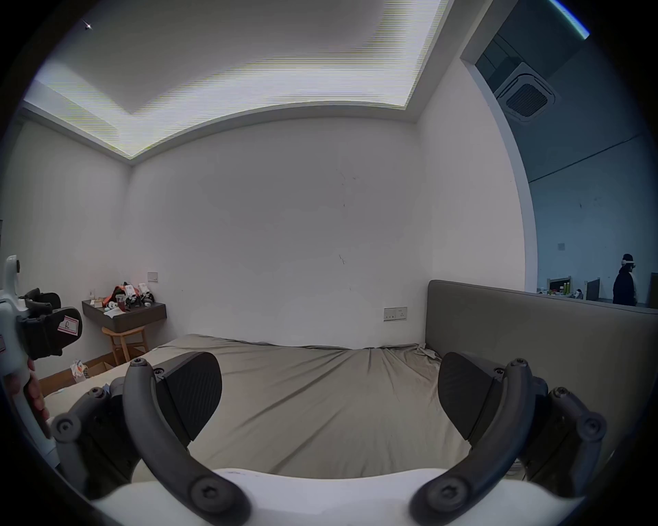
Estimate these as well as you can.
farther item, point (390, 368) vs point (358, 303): point (358, 303)
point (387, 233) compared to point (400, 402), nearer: point (400, 402)
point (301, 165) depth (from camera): 136 centimeters
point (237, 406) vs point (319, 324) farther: point (319, 324)
